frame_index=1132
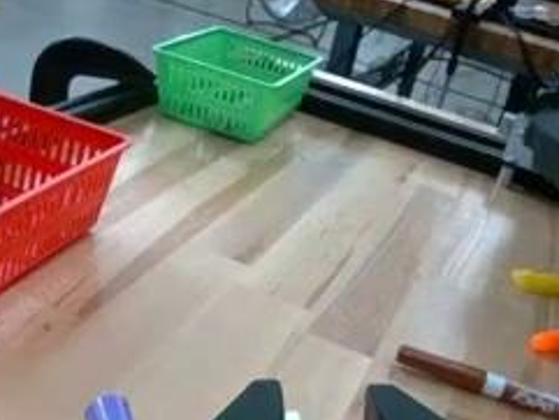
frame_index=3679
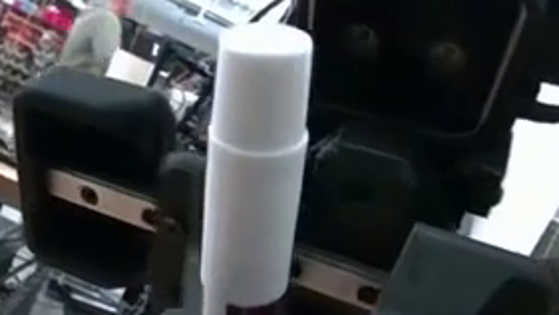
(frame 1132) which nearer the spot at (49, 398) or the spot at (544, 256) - The spot at (49, 398)
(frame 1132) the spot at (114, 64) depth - 67.2 cm
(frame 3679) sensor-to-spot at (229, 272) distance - 7.5 cm
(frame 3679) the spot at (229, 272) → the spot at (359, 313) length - 9.6 cm
